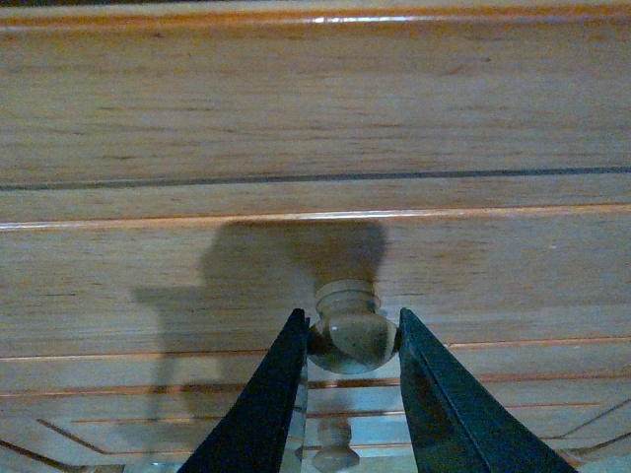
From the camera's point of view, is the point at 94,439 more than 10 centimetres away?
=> Yes
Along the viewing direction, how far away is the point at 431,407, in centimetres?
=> 7.5 centimetres
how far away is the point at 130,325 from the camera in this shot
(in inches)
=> 4.5 inches
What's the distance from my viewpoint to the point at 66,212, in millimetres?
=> 77 millimetres
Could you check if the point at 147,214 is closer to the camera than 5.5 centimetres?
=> No
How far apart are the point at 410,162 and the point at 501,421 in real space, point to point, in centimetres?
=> 4.7 centimetres
